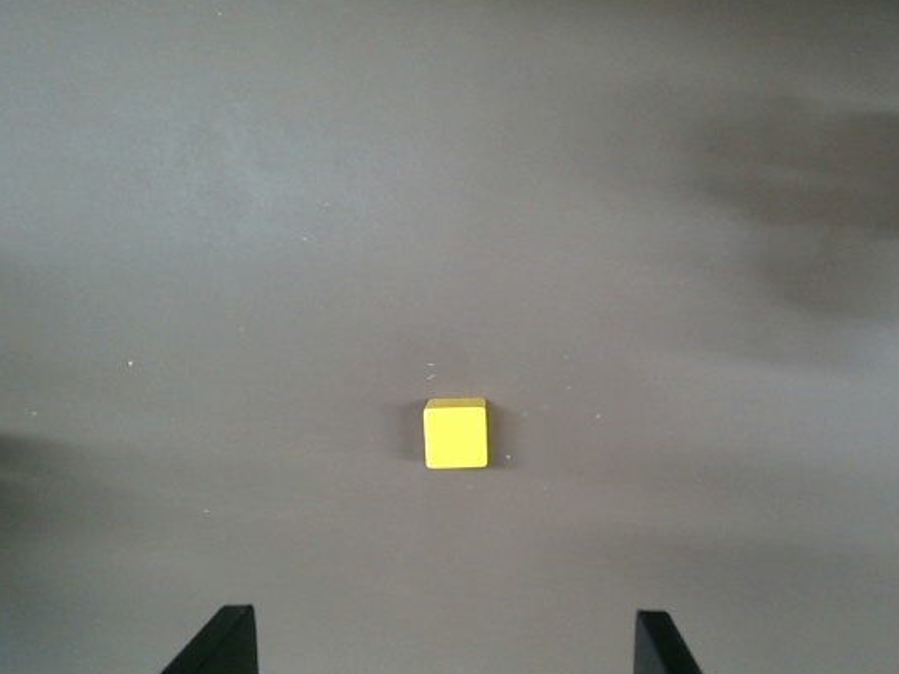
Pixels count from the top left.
1. What forward distance along the approach axis separates the fingertips from the block? Reply in plain English.
Roughly 351 mm.
2. With a tolerance of 40 mm, is the gripper pointed at the block?
yes
